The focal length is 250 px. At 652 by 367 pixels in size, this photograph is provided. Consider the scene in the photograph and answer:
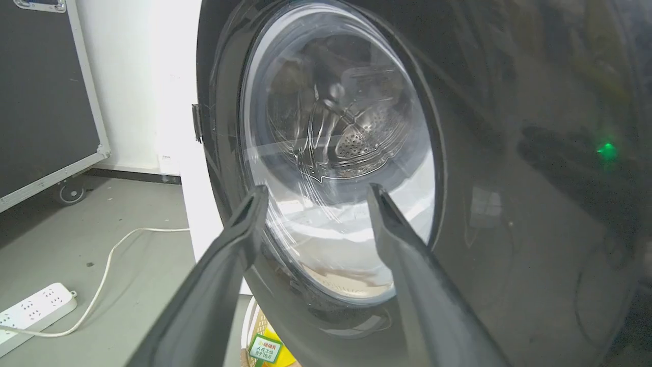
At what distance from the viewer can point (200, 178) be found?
0.471 metres

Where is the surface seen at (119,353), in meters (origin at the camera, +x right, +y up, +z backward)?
(-0.427, -0.369, -0.499)

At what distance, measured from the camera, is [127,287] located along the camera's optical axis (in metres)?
0.643

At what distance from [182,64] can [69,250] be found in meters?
0.776

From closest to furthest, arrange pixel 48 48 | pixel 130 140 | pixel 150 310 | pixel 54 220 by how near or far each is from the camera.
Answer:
pixel 150 310 < pixel 48 48 < pixel 54 220 < pixel 130 140

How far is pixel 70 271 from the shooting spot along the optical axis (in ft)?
2.183

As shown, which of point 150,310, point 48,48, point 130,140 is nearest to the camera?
point 150,310

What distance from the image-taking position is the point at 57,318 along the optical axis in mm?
542

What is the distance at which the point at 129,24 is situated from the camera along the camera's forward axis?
82.7cm

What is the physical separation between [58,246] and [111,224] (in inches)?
6.00

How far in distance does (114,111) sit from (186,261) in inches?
28.13

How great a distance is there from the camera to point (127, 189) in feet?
3.470

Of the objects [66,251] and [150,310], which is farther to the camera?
[66,251]

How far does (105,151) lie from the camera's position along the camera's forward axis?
38.48 inches

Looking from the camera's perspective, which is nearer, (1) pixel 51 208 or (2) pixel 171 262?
(2) pixel 171 262

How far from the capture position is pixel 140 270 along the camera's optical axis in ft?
2.270

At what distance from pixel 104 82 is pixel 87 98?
91 mm

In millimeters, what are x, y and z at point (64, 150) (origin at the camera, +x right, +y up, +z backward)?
(-890, 97, -821)

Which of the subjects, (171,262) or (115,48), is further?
(115,48)

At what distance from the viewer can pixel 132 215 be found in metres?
0.902

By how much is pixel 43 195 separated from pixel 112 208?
292 mm

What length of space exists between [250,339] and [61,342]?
464mm

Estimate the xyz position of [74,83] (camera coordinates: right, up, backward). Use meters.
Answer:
(-0.850, 0.327, -0.808)
